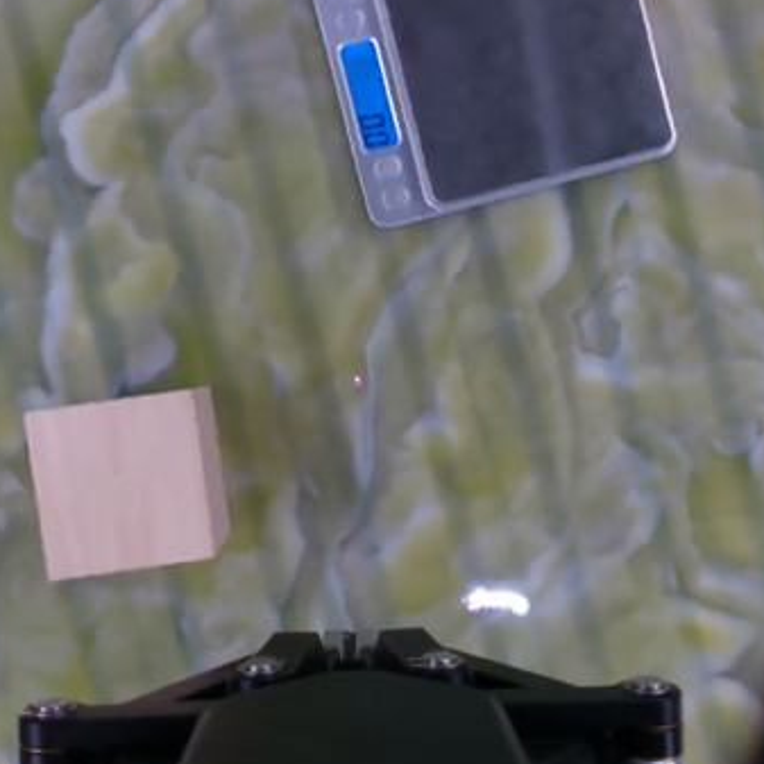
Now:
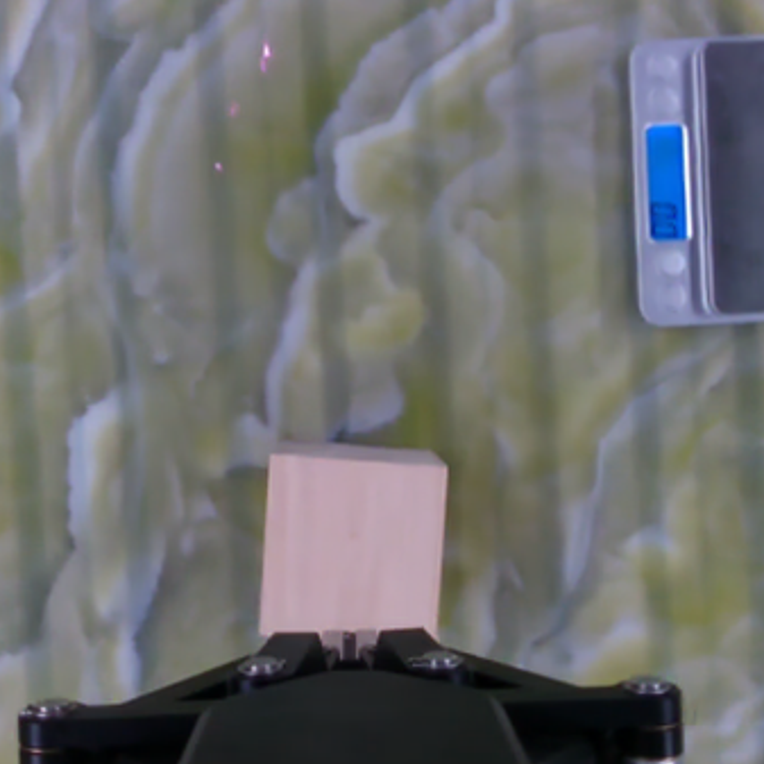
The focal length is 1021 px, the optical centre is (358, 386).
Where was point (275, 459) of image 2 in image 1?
[32, 425]
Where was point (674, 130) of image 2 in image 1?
[366, 45]
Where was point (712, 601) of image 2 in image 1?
[499, 471]
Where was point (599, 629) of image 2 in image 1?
[399, 517]
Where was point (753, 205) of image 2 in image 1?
[450, 98]
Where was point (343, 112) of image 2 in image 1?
[61, 91]
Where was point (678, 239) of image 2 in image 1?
[391, 144]
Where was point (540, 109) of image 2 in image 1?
[243, 51]
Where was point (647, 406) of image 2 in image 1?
[401, 305]
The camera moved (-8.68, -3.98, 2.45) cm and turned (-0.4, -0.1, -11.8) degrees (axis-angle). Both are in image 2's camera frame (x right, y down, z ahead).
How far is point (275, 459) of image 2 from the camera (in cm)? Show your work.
Match in image 1: (32, 425)
Lens distortion: small
Without the rotation = (32, 425) rotated by (0.4, 0.1, 11.8) degrees = (34, 351)
Parallax in x = 34 − 275 = -241 px
Pixels from centre = 34 − 358 = -324 px
Depth = (focal length × move right − pixels from centre × move ahead) ÷ parallax = (1021 × (-8.68) − (-324) × 2.45) ÷ (-241) = (-8862.28 − (-793.8)) ÷ (-241) = -8068.48 ÷ (-241) = 33.5 cm
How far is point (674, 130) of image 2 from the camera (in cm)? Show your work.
Match in image 1: (366, 45)
Lens distortion: small
Without the rotation = (366, 45) rotated by (0.4, 0.1, 11.8) degrees = (438, 46)
Parallax in x = 438 − 674 = -236 px
Pixels from centre = 438 − 358 = 80 px
Depth = (focal length × move right − pixels from centre × move ahead) ÷ parallax = (1021 × (-8.68) − 80 × 2.45) ÷ (-236) = (-8862.28 − 196) ÷ (-236) = -9058.28 ÷ (-236) = 38.4 cm
